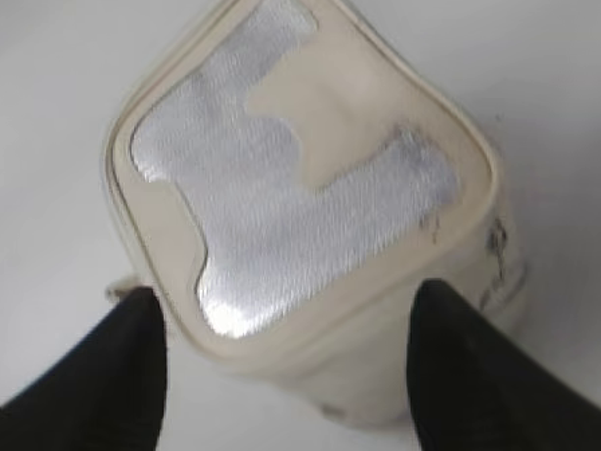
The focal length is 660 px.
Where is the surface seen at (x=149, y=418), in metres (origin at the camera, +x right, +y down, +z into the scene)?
(-0.025, 0.032, 0.110)

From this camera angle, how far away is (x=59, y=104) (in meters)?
0.551

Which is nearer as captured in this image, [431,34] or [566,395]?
[566,395]

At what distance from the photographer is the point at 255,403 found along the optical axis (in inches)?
14.11

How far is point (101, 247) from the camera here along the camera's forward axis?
1.499 feet

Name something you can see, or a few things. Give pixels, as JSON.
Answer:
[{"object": "bag", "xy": [306, 171]}]

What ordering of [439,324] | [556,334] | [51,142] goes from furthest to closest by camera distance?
[51,142] > [556,334] > [439,324]

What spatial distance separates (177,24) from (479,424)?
20.63 inches

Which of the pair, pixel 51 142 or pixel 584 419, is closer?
pixel 584 419

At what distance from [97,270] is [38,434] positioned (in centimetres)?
38.8

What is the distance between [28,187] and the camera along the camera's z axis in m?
0.511

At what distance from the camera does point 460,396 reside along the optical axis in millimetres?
93

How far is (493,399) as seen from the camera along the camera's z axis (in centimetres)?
8.2

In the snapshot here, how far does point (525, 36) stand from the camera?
42.6 centimetres

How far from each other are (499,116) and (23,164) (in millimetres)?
365

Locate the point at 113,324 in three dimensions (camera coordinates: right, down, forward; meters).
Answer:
(-0.029, 0.015, 0.101)

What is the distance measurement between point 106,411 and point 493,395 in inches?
1.97

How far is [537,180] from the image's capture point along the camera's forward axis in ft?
1.235
